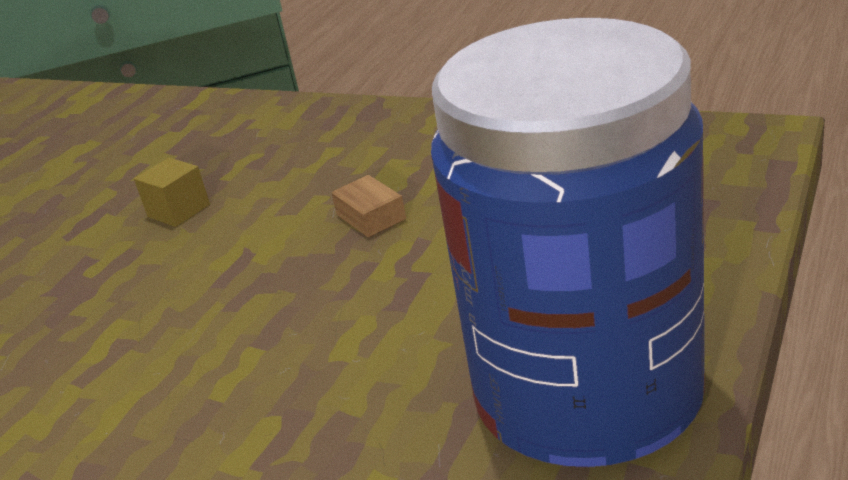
How far away does pixel [576, 359] sit from the point where this was shot? Reply in plain English.
=> Around 0.274 m.
I want to know how far pixel [581, 419] is from the camera. Reply in plain English.
=> 0.286 m or so.
what depth is the cube at [172, 191] at
Reply in plain English.
=> About 0.461 m.
How much more distant than pixel [282, 407] is the block at [369, 205]? Reply in plain English.
=> Depth difference is 0.080 m.
Kindly provide the distance between the jar at [576, 235] and the block at [369, 205]. Reply in plain English.
=> It's about 0.189 m.
Depth difference? pixel [212, 63] vs. pixel [34, 330]. Reply in plain English.
=> It's 1.343 m farther away.
Can you measure the cube at [172, 191] to pixel [581, 419]? Reply in plain English.
=> About 0.250 m.
